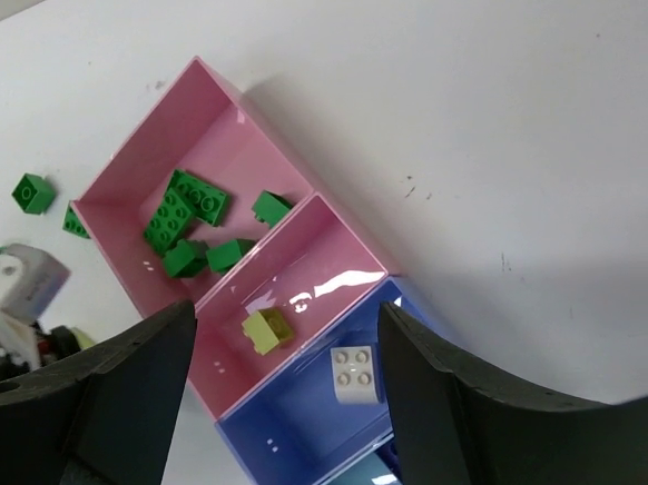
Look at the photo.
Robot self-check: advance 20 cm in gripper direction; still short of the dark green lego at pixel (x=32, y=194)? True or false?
True.

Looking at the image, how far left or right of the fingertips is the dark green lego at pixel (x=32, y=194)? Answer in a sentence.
Centering the tool tip on the dark green lego at pixel (x=32, y=194) calls for a sideways translation of 28.6 cm left.

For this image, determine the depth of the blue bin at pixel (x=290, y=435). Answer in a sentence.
The blue bin at pixel (x=290, y=435) is at a depth of 35.9 cm.

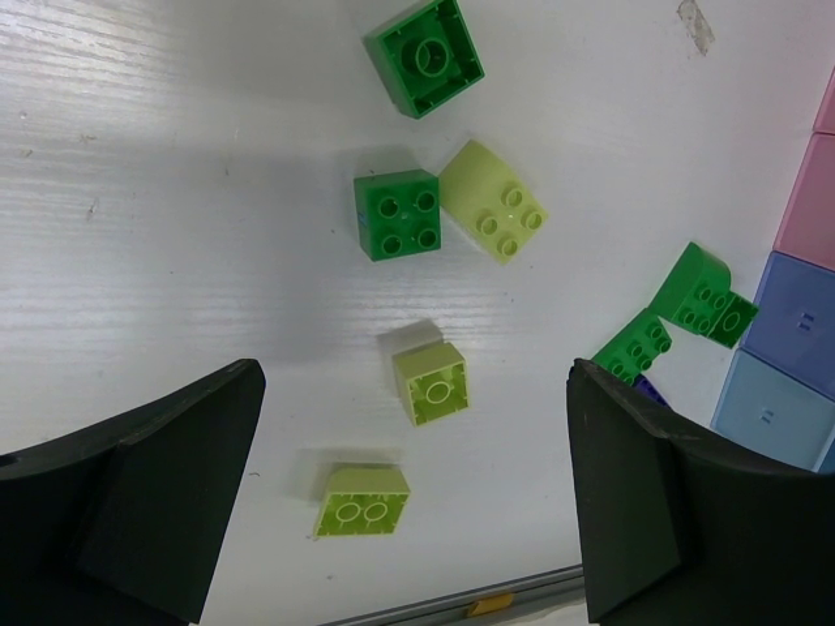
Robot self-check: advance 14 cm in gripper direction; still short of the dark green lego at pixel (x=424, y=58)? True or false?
False.

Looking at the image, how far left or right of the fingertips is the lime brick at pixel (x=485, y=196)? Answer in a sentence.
Centering the tool tip on the lime brick at pixel (x=485, y=196) calls for a sideways translation of 3.5 cm right.

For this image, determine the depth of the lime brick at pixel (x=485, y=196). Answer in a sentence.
The lime brick at pixel (x=485, y=196) is at a depth of 22.1 cm.

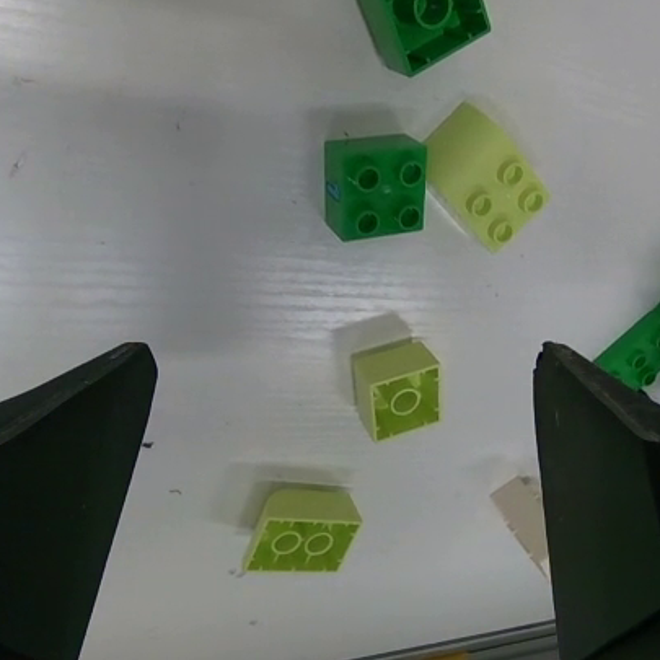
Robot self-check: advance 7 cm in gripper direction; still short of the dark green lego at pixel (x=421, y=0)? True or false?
True.

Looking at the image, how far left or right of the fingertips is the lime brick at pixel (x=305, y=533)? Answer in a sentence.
Centering the tool tip on the lime brick at pixel (x=305, y=533) calls for a sideways translation of 1.2 cm left.

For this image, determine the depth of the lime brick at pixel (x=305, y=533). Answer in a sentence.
The lime brick at pixel (x=305, y=533) is at a depth of 28.1 cm.

